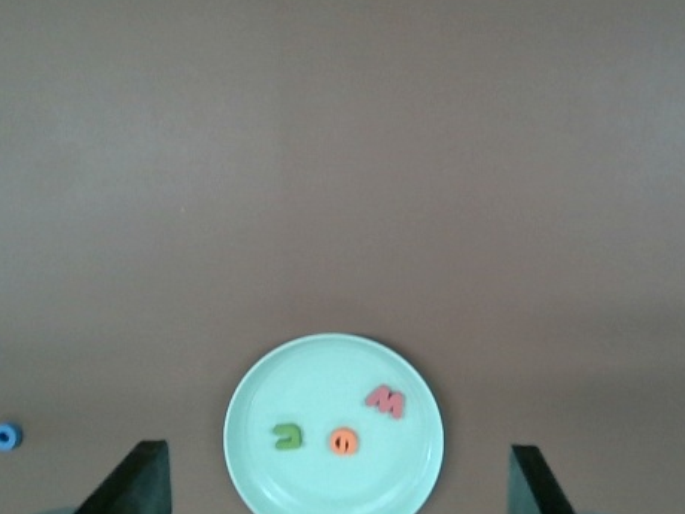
The spot at x=85, y=130 lies at roughly 54.3 cm from the camera.
The distance from the camera to the green plate at x=334, y=508 comes out to 54.3 cm.
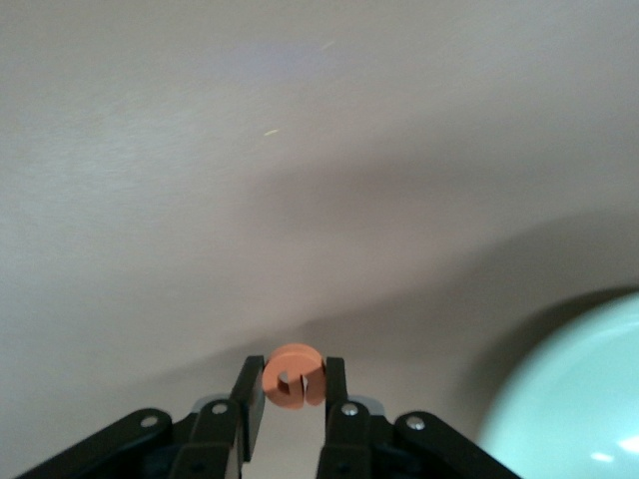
The spot at x=40, y=51 lies at roughly 16.1 cm from the camera.
The distance from the camera to the spot at x=452, y=309 comes out to 18.6 cm.
